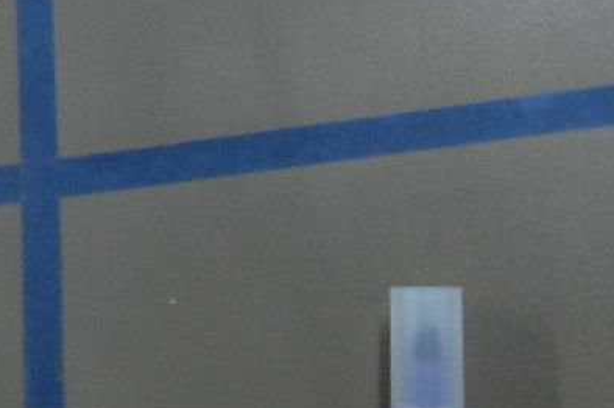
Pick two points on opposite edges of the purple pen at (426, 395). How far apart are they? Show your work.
Real span ~ 1.5 cm
Edges: (391, 395), (463, 395)
Span in pixels = 463 - 391 = 72 px
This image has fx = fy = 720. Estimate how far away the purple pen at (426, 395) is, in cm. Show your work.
Distance = focal length * real span / span in pixels = 720 * 1.5 / 72 = 15.0 cm
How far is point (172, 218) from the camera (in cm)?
18.0
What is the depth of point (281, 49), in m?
0.187
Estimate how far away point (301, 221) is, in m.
0.177
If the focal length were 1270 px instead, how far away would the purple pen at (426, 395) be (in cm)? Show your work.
Distance = focal length * real span / span in pixels = 1270 * 1.5 / 72 = 26.5 cm
